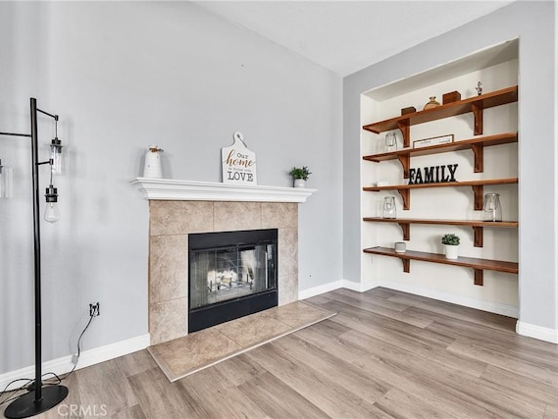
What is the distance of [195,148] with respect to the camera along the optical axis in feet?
7.78

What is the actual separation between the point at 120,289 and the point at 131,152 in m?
0.96

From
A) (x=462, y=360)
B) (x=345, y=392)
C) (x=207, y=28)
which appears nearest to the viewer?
(x=345, y=392)

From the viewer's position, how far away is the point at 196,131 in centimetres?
237

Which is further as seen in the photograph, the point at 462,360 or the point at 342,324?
the point at 342,324

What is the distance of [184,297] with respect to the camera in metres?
2.27

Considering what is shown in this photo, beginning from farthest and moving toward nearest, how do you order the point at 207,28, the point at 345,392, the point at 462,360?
1. the point at 207,28
2. the point at 462,360
3. the point at 345,392

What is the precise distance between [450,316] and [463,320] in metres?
0.11

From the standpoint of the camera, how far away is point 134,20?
6.83 feet

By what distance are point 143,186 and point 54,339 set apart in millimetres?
1064

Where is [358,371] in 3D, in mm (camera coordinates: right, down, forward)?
(495, 1006, 1758)

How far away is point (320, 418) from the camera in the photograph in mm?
1376

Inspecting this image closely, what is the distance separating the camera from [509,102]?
256 cm

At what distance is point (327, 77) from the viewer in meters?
3.43

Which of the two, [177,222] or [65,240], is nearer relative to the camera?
[65,240]

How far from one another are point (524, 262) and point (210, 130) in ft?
9.09

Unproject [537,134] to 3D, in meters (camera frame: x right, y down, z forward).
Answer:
(2.00, -0.58, 2.14)

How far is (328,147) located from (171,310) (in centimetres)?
241

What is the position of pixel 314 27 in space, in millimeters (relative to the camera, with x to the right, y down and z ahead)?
(333, -1694, 2659)

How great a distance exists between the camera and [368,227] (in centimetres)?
352

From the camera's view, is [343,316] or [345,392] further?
[343,316]

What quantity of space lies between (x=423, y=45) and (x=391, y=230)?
2.04 meters

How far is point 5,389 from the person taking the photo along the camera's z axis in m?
1.64
